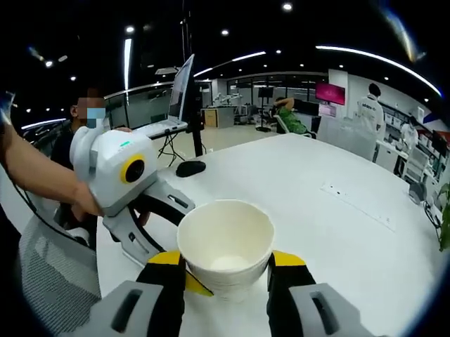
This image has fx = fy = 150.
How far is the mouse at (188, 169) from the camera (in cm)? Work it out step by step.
Physical size ≈ 9.3 cm
Edges: (177, 169), (204, 169)
Apparent size = 204 - 177 = 27 px
Depth = focal length · physical size / apparent size = 150 · 9.3 / 27 = 51.7 cm
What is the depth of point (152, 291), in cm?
5.0
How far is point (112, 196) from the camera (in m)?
0.100
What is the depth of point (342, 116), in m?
3.011
